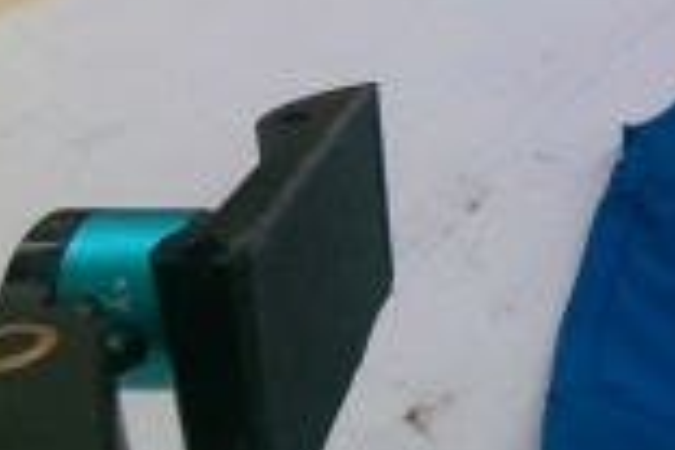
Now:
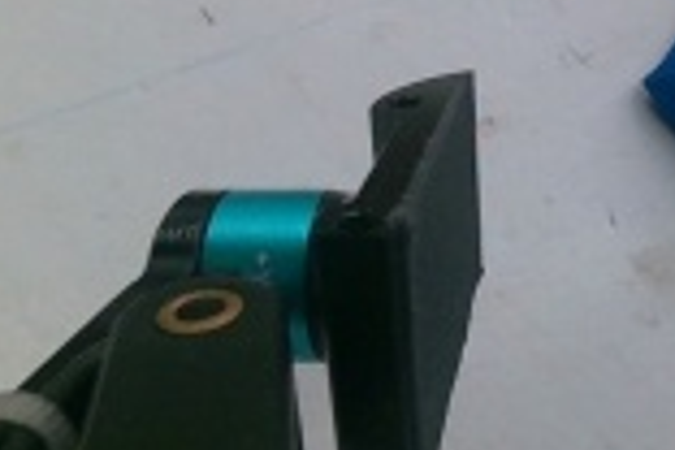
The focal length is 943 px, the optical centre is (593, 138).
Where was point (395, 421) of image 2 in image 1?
on the gripper
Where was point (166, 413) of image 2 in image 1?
on the gripper
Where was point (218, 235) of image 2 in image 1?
on the gripper
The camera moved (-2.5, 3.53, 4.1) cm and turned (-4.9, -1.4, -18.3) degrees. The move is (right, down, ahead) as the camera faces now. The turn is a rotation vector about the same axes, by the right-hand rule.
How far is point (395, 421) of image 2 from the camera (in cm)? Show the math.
In image 1: it moves with the camera, so can't triangulate
Estimated depth ≈ 8.2 cm
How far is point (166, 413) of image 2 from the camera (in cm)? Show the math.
In image 1: it moves with the camera, so can't triangulate
Estimated depth ≈ 6.0 cm
